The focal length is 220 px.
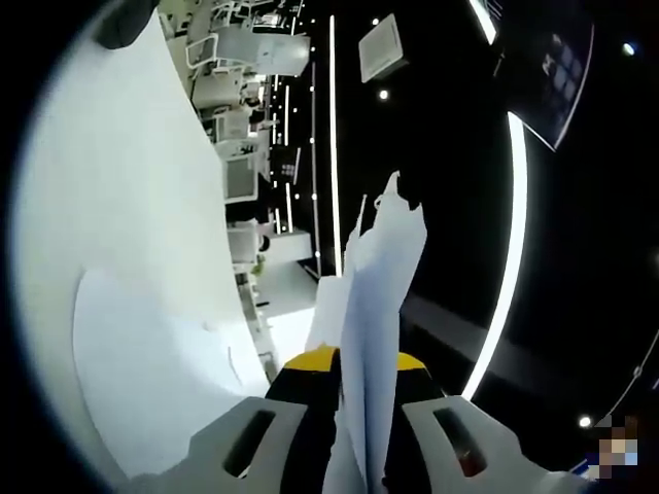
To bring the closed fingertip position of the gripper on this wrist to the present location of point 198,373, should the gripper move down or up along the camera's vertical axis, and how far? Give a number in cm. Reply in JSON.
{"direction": "down", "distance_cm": 8.4}

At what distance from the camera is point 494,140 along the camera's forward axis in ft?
5.186

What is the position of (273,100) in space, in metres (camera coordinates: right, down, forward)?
(-2.588, -5.002, 5.774)

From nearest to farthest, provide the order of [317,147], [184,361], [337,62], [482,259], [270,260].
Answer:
[184,361]
[482,259]
[337,62]
[317,147]
[270,260]

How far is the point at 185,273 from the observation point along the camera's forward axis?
0.716 ft

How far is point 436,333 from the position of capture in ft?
8.748

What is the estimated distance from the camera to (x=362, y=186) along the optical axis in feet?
11.906

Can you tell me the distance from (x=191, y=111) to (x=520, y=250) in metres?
1.985

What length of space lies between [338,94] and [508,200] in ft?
12.396

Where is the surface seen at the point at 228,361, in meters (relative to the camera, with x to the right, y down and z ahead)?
(-0.225, 0.211, 0.315)

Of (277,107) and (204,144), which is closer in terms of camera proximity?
(204,144)

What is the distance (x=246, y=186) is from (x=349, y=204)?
249.4 cm

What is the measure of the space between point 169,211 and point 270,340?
4.061m

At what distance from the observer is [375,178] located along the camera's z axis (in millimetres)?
3317

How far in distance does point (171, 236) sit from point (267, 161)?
296.0cm

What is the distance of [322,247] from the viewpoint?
19.043 feet

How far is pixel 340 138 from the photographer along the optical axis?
392.5 centimetres

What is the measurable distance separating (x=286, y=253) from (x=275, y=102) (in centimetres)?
513.2

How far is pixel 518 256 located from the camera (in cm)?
135.7

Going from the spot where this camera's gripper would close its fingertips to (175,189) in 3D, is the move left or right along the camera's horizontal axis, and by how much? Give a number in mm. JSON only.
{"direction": "left", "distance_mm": 215}

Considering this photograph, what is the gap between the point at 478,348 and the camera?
206.1 cm

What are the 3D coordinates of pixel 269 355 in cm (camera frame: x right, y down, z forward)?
(-122.5, 163.7, 285.1)

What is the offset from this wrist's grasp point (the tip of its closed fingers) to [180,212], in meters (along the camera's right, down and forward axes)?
(-0.222, -0.098, 0.097)

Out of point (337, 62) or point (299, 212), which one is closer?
point (337, 62)

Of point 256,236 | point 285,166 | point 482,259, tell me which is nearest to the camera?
point 482,259

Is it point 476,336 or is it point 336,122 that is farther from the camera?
point 336,122

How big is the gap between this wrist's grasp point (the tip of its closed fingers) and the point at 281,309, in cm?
495.1
